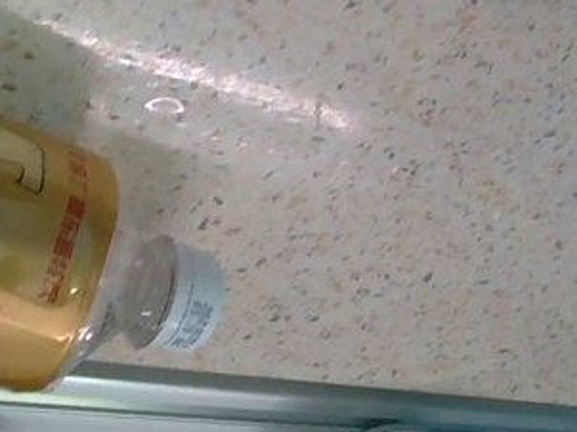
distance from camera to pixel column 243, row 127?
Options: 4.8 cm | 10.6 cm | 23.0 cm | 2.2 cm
23.0 cm
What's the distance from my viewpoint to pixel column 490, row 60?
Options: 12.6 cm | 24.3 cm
24.3 cm
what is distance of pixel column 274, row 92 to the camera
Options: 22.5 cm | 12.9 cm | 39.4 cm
22.5 cm
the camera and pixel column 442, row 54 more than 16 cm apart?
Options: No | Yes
Yes
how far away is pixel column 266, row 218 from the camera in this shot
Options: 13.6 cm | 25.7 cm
25.7 cm
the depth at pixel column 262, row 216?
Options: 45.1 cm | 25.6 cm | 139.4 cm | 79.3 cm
25.6 cm
